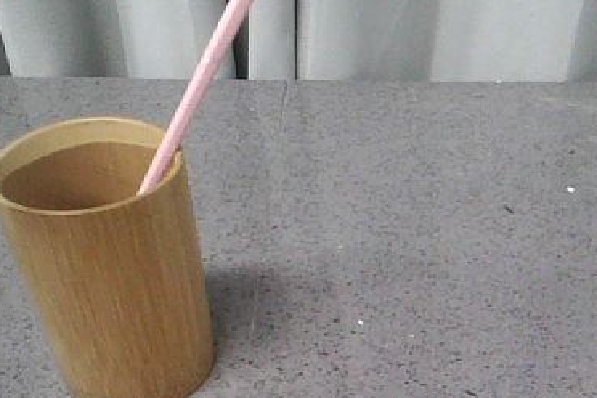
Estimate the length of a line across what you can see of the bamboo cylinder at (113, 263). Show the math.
Actual size ≈ 7.7 cm
Edge pixels: (33, 295), (197, 230)
Size in the image = √((197 − 33)² + (295 − 230)²) = 176 px
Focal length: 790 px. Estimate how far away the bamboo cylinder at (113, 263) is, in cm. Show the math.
Depth = focal length × actual size / size in the image = 790 × 7.7 / 176 = 34.6 cm
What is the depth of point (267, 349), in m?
0.446
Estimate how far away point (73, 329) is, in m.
0.365
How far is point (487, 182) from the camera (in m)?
0.577
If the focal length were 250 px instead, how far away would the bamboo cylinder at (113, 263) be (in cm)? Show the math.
Depth = focal length × actual size / size in the image = 250 × 7.7 / 176 = 10.9 cm
